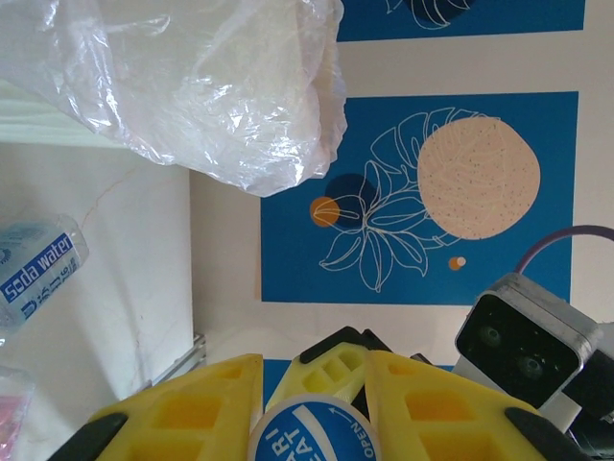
[INFO] depth of the point at x=303, y=92: 5.0 inches
[INFO] depth at the point at x=596, y=268: 28.4 inches
[INFO] which farther the point at x=310, y=287 vs the blue cap near x=315, y=437: The point at x=310, y=287
[INFO] larger camera distance the point at x=61, y=100 or the point at x=170, y=265: The point at x=170, y=265
[INFO] closer to viewer the point at x=180, y=109 vs the point at x=458, y=128: The point at x=180, y=109
[INFO] Euclidean distance the blue cap near x=315, y=437 to the point at x=170, y=265: 24.7 inches
